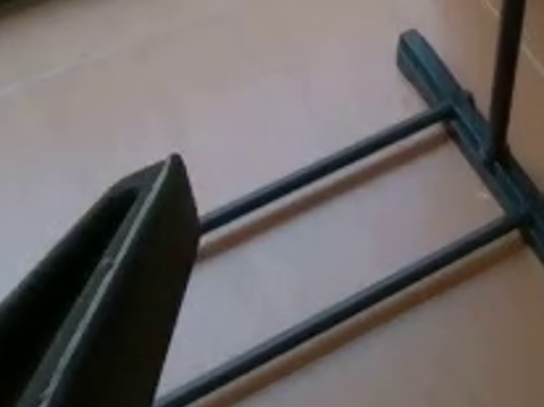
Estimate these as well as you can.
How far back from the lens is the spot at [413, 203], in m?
1.053 metres.
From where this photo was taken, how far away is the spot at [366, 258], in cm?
102.5 centimetres.
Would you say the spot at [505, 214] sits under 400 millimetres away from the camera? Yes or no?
No.
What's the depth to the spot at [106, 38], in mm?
1293 millimetres.
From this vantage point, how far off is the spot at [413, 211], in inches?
41.2 inches.
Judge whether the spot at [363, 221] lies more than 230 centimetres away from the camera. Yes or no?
No.
